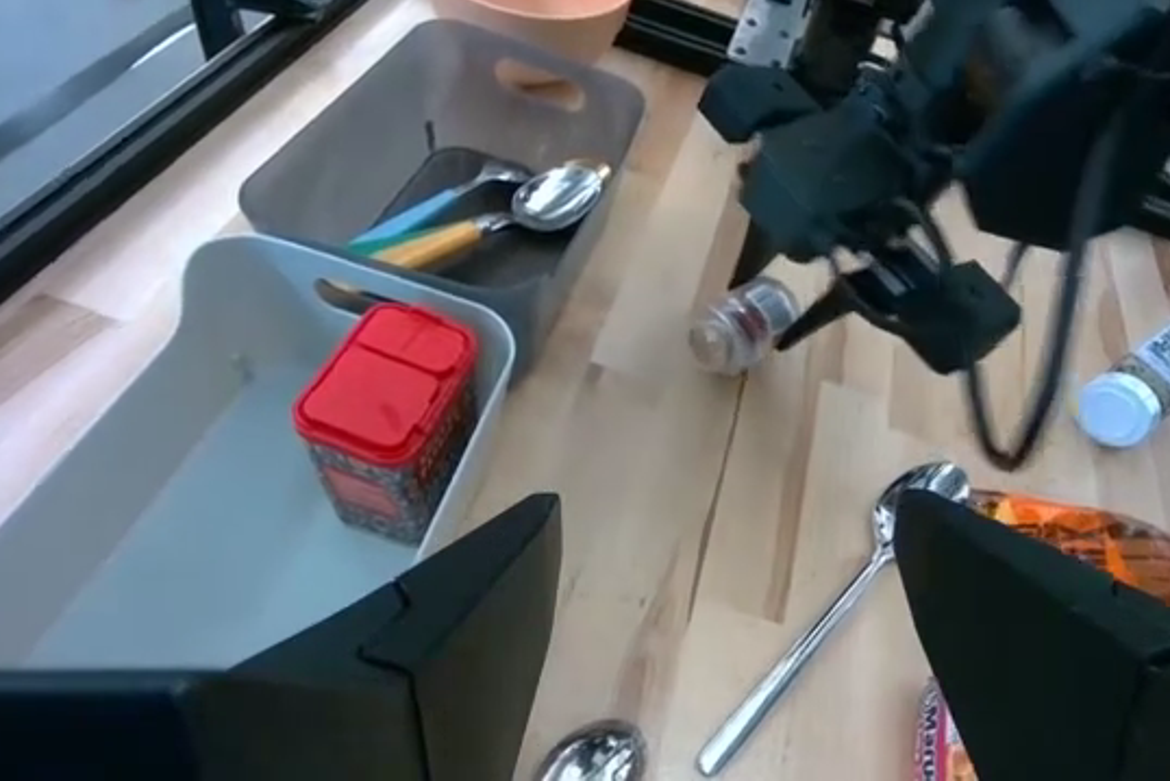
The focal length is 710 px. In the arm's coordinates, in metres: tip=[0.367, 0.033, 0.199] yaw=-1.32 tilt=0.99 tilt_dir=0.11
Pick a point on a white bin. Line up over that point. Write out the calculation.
White bin: pixel (164, 499)
Going straight down, the gripper lands at: (584, 753)
Gap right in the picture ≈ -0.186 m
Gap up in the picture ≈ 0.091 m
Picture right, in the arm's axes = (cos(yaw), sin(yaw)) = (cos(-1.32), sin(-1.32)) = (0.248, -0.969)
Picture up, in the arm's axes = (-sin(yaw), cos(yaw)) = (0.969, 0.248)
Move = gap right · picture right + gap up · picture up = -0.186 · (0.248, -0.969) + 0.091 · (0.969, 0.248) = (0.042, 0.203) m
New position = tip + move = (0.367, 0.033) + (0.042, 0.203) = (0.409, 0.236) m
Length of the move = √(0.042² + 0.203²) = 0.207 m
Lined up to begin with (within 0.02 m)? 0.207 ≥ 0.02, so no
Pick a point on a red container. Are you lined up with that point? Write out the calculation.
Red container: pixel (394, 412)
Going straight down, the gripper lands at: (584, 753)
Gap right in the picture ≈ -0.084 m
Gap up in the picture ≈ 0.096 m
Picture right, in the arm's axes = (cos(yaw), sin(yaw)) = (cos(-1.32), sin(-1.32)) = (0.248, -0.969)
Picture up, in the arm's axes = (-sin(yaw), cos(yaw)) = (0.969, 0.248)
Move = gap right · picture right + gap up · picture up = -0.084 · (0.248, -0.969) + 0.096 · (0.969, 0.248) = (0.072, 0.105) m
New position = tip + move = (0.367, 0.033) + (0.072, 0.105) = (0.439, 0.138) m
Length of the move = √(0.072² + 0.105²) = 0.127 m
Lined up (within 0.02 m)? 0.127 ≥ 0.02, so no
